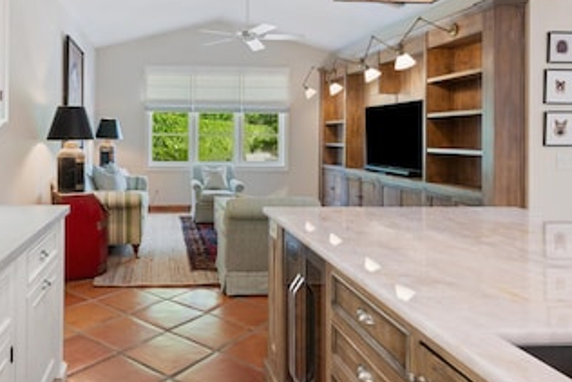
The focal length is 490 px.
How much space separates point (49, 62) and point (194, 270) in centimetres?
255

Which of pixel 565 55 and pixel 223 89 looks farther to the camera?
pixel 223 89

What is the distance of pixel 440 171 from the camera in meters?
5.47

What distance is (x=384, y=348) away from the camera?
1.39 meters

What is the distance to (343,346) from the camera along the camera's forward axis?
169 centimetres

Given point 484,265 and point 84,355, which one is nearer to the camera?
point 484,265

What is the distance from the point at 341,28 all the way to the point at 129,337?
208 inches

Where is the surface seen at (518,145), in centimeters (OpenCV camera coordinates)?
(173, -38, 427)

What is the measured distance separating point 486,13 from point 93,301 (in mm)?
3843

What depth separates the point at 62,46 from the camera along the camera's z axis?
5.06m

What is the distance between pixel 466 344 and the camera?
1027 mm

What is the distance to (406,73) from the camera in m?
6.31

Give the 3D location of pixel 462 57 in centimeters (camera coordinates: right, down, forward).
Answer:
(168, -136, 526)

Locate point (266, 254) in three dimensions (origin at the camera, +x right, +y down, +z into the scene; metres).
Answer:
(-0.18, 0.47, 3.90)

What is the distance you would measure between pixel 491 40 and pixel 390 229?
2726 millimetres

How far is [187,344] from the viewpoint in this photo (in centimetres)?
302

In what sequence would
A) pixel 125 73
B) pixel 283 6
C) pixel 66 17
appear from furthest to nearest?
pixel 125 73
pixel 283 6
pixel 66 17

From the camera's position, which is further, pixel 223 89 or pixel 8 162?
pixel 223 89

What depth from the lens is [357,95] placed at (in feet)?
24.2

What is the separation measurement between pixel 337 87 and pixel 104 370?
5.79m

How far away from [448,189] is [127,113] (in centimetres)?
515

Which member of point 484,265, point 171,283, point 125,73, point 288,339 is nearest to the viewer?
point 484,265

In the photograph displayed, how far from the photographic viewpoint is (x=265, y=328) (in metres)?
3.35
